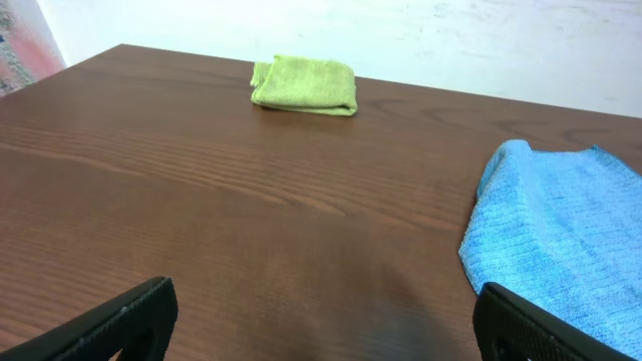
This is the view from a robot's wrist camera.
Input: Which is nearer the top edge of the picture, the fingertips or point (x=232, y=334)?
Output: The fingertips
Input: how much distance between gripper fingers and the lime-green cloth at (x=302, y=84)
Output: About 41.7 cm
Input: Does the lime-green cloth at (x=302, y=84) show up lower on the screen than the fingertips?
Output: No
